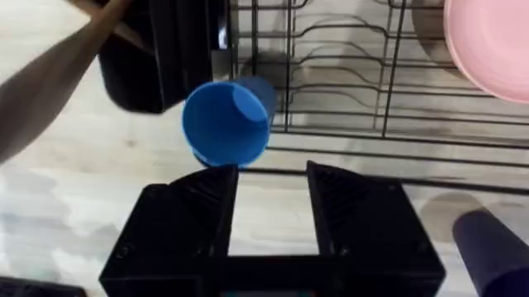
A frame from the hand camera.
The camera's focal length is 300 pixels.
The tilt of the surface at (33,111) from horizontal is 88°.
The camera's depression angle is 65°.
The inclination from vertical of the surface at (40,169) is 90°.
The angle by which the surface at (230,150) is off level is 86°.
